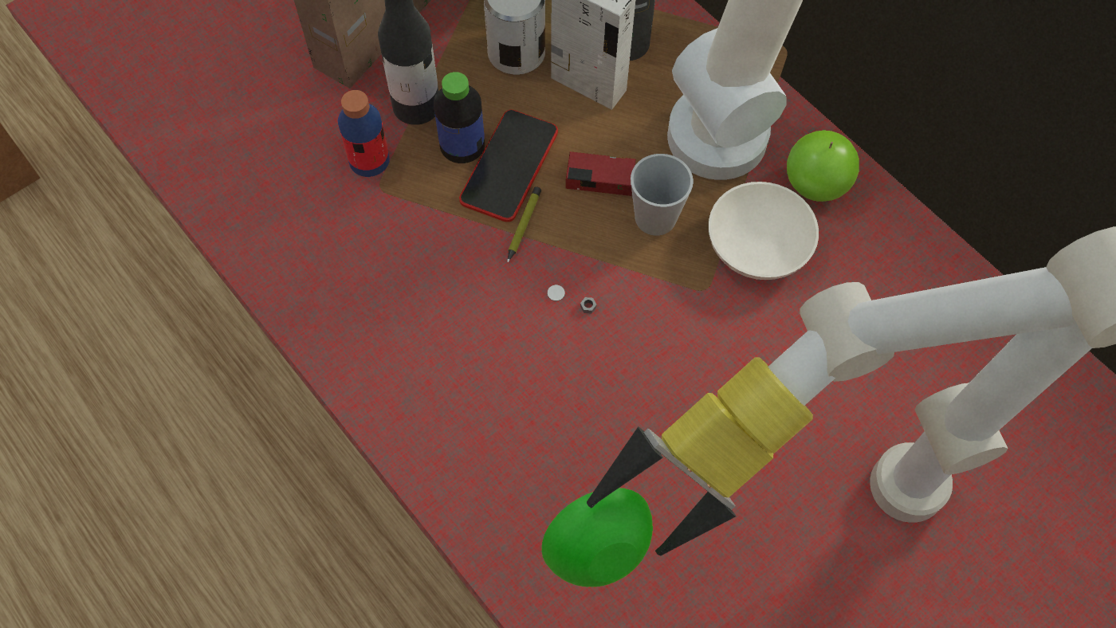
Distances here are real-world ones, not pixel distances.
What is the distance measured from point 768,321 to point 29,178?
1.815 m

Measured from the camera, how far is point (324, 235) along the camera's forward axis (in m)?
1.363

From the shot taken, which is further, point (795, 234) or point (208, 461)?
point (208, 461)

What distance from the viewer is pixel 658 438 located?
99.1 centimetres

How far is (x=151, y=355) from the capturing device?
2315 mm

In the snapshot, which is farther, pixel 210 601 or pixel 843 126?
pixel 210 601

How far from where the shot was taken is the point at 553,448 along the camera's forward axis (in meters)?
1.250

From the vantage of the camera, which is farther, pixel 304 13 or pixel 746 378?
pixel 304 13

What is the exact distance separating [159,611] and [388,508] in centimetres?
44.6

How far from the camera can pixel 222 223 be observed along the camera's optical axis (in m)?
1.369

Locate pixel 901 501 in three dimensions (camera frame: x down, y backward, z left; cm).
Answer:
(19.4, -119.0, -35.4)

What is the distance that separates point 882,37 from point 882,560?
34.88 inches

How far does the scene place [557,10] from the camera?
134.3cm

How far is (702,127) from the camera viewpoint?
1.362m

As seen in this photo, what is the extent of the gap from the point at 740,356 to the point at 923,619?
33.5 cm

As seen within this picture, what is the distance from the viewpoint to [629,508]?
1023 millimetres

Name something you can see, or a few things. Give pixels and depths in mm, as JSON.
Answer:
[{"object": "pen", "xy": [524, 222], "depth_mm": 1361}, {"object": "bottle", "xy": [363, 135], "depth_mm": 1323}]

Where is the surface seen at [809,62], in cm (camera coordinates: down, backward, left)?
(-42.2, -193.6, -42.2)
